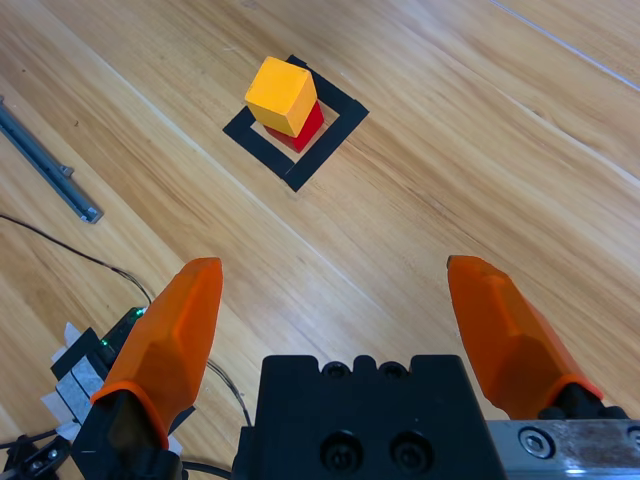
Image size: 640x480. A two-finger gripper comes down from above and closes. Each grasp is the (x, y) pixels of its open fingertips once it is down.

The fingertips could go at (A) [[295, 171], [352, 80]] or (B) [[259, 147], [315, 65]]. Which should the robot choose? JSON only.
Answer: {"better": "B", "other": "misses"}

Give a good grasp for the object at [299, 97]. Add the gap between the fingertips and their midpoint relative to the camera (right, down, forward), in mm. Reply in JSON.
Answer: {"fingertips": [[249, 124], [323, 88]], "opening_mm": 69, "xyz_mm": [-28, -118, 327]}

